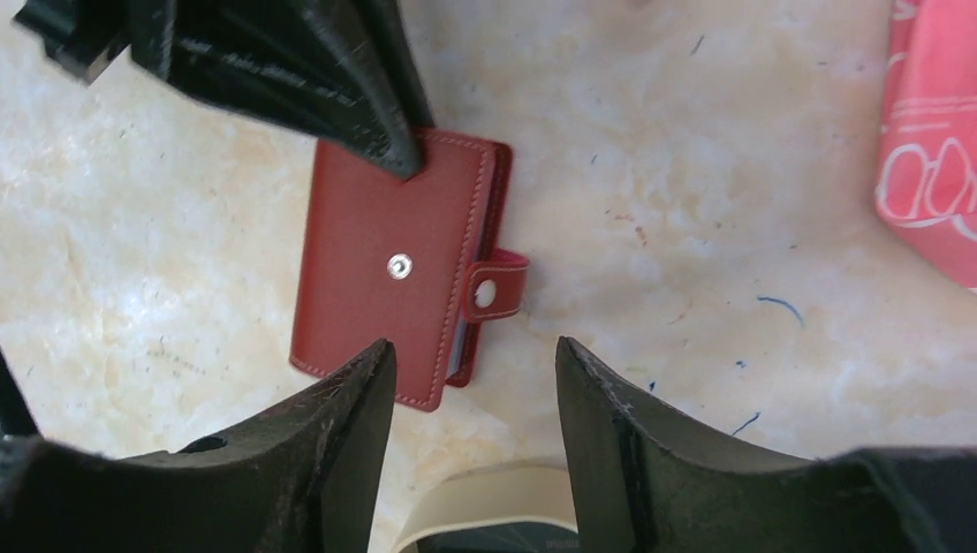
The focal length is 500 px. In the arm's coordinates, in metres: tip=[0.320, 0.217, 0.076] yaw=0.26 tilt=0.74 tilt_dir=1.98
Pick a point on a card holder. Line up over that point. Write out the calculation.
Card holder: pixel (408, 277)
Spot straight below the gripper: (490, 322)
Gap right in the picture ~ -0.031 m
Gap up in the picture ~ 0.016 m
Picture right, in the arm's axes = (cos(yaw), sin(yaw)) = (cos(0.26), sin(0.26)) = (0.966, 0.257)
Picture up, in the arm's axes = (-sin(yaw), cos(yaw)) = (-0.257, 0.966)
Move = gap right * picture right + gap up * picture up = -0.031 * (0.966, 0.257) + 0.016 * (-0.257, 0.966) = (-0.034, 0.007) m
New position = tip + move = (0.320, 0.217) + (-0.034, 0.007) = (0.286, 0.224) m
Distance to move = sqrt((-0.034)**2 + 0.007**2) = 0.035 m
Already lined up (within 0.02 m)? 0.035 >= 0.02, so no
